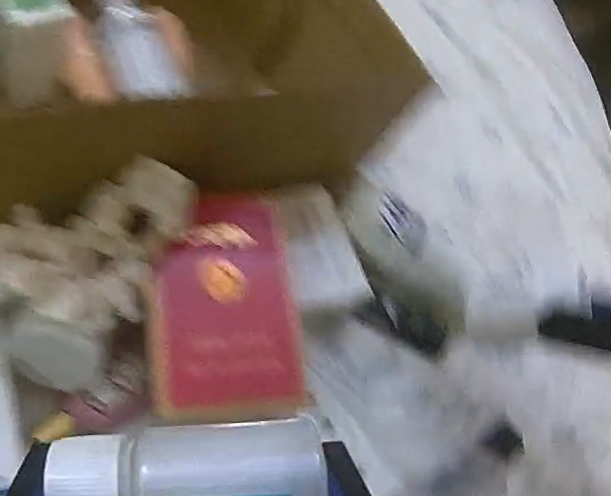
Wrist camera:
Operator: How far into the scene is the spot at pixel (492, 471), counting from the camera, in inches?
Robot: 10.4 in.
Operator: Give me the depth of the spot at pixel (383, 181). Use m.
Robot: 0.329 m.
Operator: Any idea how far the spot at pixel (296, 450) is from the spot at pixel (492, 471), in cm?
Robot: 20.4 cm.
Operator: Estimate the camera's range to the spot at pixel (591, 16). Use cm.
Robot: 108.5 cm.
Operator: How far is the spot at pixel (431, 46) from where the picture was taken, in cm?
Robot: 43.2 cm.
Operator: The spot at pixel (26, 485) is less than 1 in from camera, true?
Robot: No.
